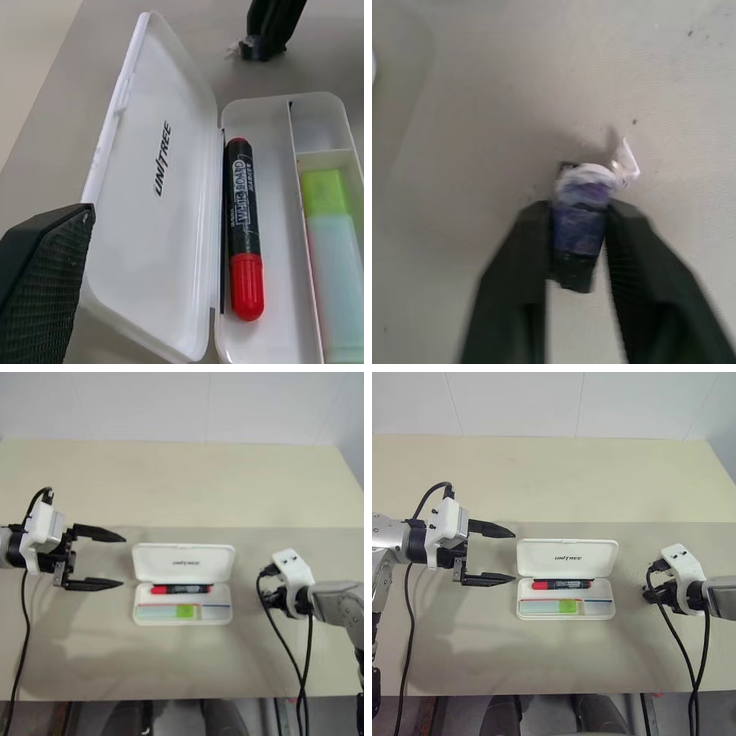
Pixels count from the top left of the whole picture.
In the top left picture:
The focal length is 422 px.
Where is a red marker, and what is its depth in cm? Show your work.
Pixel: (242, 229)
Opposite edges: (224, 230), (258, 228)
Span in pixels = sqrt((258 - 224)**2 + (230 - 228)**2) = 34 px
Real span ~ 1.8 cm
Depth = focal length * real span / span in pixels = 422 * 1.8 / 34 = 22.3 cm
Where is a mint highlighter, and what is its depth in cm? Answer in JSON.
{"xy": [334, 255], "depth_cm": 22.2}
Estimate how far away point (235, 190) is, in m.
0.244
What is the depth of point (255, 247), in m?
0.219
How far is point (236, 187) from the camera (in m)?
0.245
